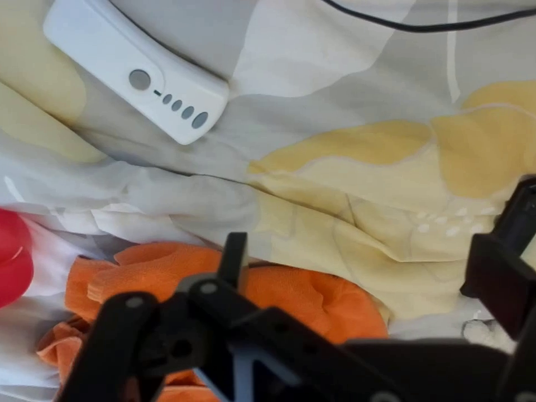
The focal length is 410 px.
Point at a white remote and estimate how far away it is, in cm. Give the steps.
Location: (103, 53)
Endpoints: (114, 91), (151, 38)
Apparent size = √((151 - 114)² + (91 - 38)²) = 65 px
True size ≈ 4.7 cm
Depth = focal length · true size / apparent size = 410 · 4.7 / 65 = 29.6 cm
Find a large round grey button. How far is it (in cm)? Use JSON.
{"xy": [139, 79], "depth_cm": 29.1}
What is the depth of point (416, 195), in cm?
37.3
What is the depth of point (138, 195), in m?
0.351
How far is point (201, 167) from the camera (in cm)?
35.9
